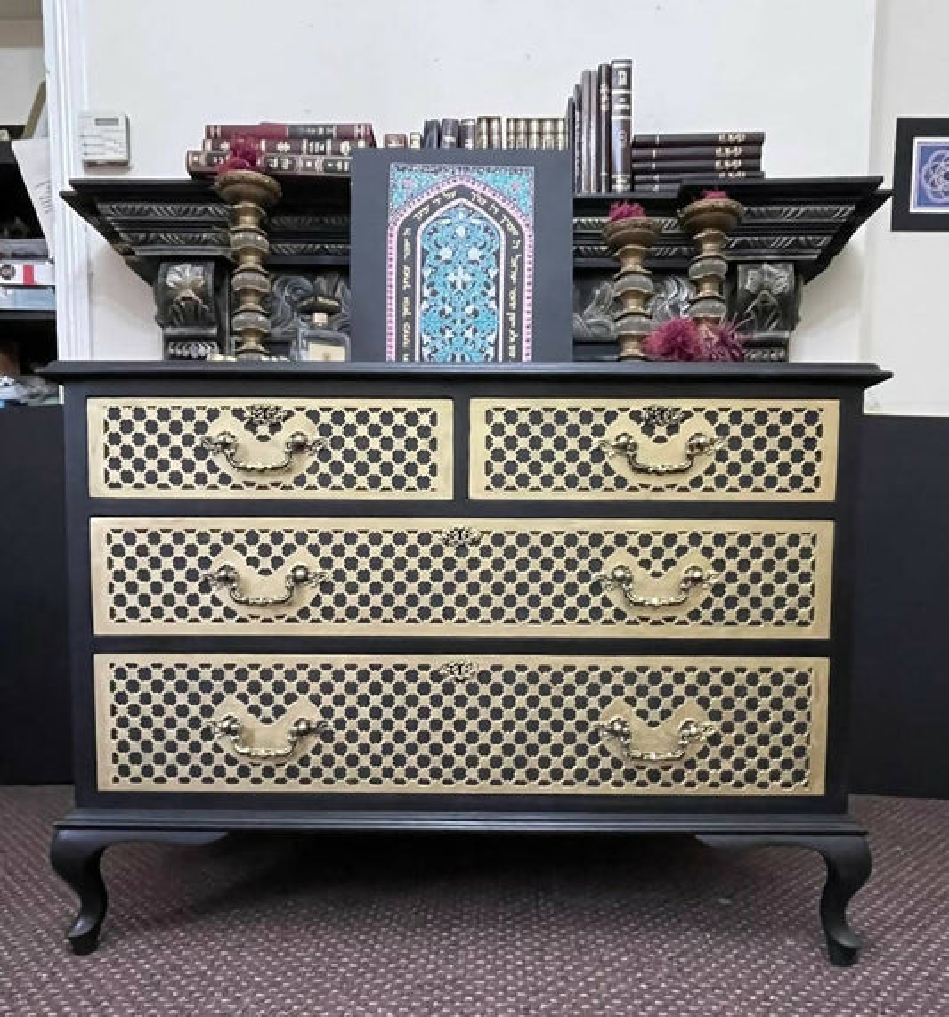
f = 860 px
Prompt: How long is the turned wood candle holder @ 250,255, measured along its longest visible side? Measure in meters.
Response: 0.27 m

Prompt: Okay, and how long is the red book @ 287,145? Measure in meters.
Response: 0.26 m

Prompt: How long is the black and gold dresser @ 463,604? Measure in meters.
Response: 0.94 m

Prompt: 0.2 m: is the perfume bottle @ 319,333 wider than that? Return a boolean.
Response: false

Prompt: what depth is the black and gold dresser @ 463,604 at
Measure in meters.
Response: 1.05 m

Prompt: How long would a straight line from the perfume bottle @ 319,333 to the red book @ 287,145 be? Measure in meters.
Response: 0.36 m

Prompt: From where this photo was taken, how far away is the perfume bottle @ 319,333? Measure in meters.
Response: 1.22 m

